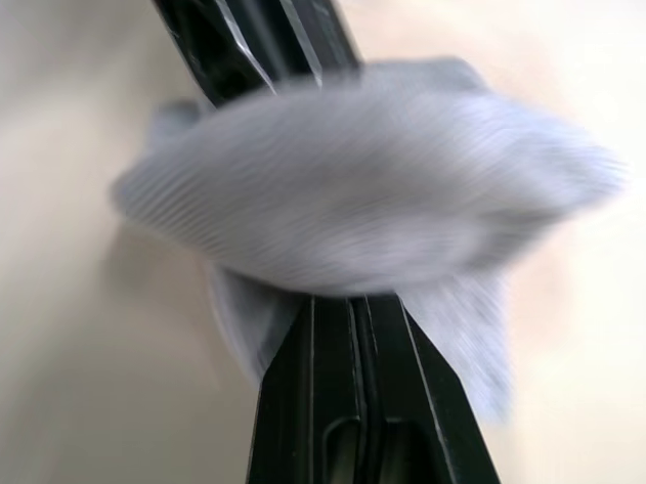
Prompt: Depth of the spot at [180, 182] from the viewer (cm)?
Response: around 6.0 cm

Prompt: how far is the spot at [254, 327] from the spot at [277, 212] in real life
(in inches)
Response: around 1.0 in

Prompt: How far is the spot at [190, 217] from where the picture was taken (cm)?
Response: around 6.3 cm

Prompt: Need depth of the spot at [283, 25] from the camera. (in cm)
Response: around 6.5 cm

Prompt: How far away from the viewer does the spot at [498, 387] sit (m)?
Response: around 0.087 m

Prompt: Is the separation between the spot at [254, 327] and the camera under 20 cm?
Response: yes

